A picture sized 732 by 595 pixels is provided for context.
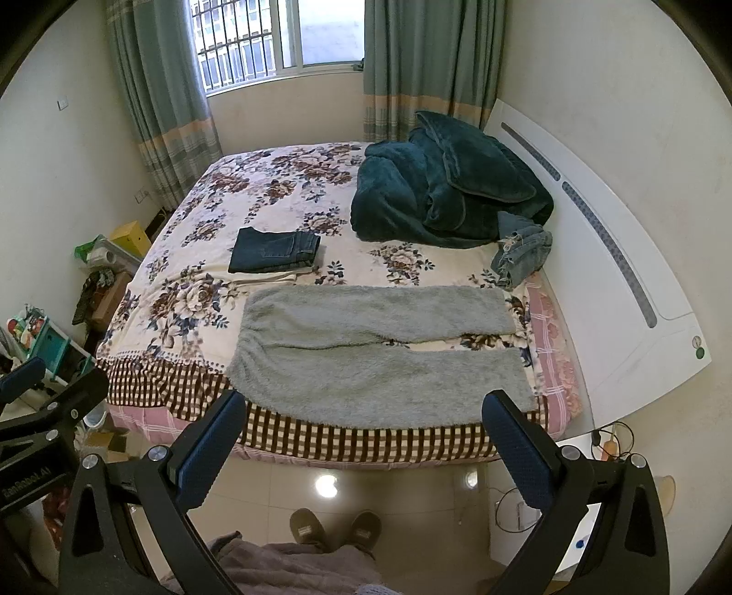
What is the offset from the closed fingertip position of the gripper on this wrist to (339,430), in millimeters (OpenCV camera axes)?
(-66, 270, 546)

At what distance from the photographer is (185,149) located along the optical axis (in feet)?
5.265

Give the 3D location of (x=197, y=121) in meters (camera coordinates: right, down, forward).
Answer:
(-1.252, -1.418, 1.483)

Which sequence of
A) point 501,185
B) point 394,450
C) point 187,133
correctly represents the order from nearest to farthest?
point 394,450 → point 501,185 → point 187,133

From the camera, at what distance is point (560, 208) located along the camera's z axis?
898 millimetres

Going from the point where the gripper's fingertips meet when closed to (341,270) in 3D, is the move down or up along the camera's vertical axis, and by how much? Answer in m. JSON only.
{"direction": "up", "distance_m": 0.176}

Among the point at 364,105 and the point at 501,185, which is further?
the point at 364,105

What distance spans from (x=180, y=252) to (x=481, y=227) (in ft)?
4.239

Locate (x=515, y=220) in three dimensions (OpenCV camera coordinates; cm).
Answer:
(57.0, -33.8, 91.3)

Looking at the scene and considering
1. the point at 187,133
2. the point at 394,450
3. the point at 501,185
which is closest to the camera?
the point at 394,450

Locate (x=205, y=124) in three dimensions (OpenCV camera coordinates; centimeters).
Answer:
(-118.5, -138.4, 151.3)

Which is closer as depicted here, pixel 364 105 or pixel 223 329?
pixel 223 329

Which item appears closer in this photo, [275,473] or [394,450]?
[394,450]

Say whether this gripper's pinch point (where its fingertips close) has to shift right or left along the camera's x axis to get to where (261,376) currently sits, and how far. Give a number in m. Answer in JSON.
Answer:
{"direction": "left", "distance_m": 0.285}

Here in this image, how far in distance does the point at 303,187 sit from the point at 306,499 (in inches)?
56.03

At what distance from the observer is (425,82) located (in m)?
1.338

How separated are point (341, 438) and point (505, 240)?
845 millimetres

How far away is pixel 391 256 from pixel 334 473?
0.890m

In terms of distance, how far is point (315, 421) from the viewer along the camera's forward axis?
0.673 m

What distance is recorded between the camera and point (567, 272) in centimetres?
87.2

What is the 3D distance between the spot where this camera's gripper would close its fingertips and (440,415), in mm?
624

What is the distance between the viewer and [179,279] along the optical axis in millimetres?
973

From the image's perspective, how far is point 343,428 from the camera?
26.60 inches

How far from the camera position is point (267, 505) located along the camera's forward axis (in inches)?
35.81

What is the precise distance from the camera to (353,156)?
1.472m

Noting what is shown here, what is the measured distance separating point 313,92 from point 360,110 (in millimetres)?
361

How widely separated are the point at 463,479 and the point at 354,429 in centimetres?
66.2
